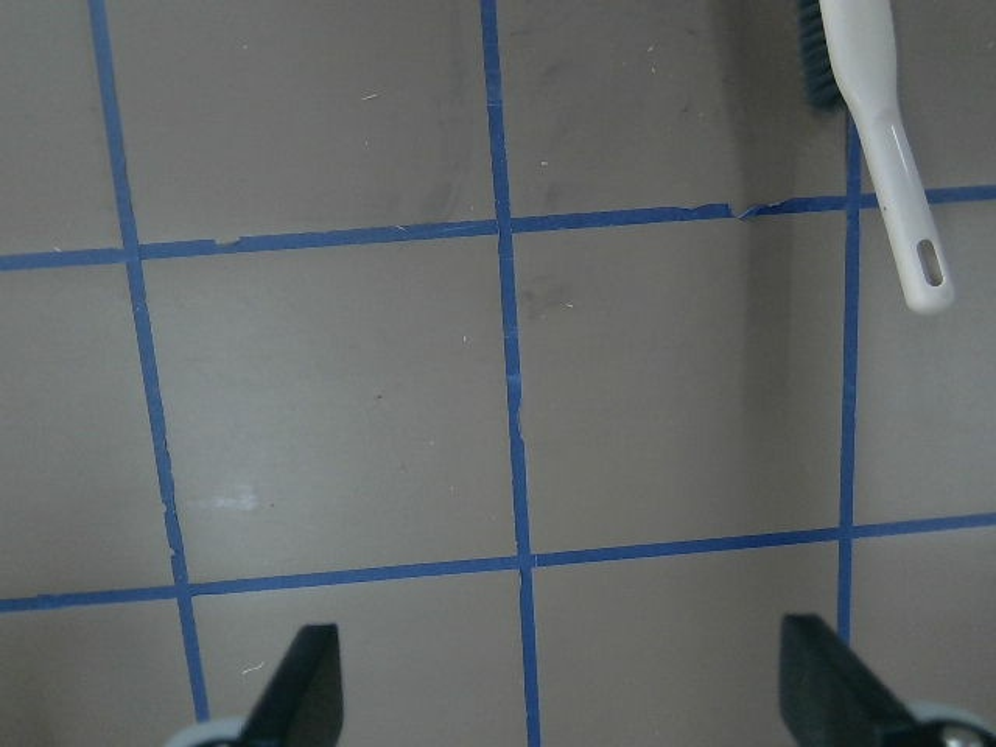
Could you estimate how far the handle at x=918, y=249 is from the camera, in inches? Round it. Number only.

16

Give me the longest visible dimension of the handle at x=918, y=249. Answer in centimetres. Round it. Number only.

12

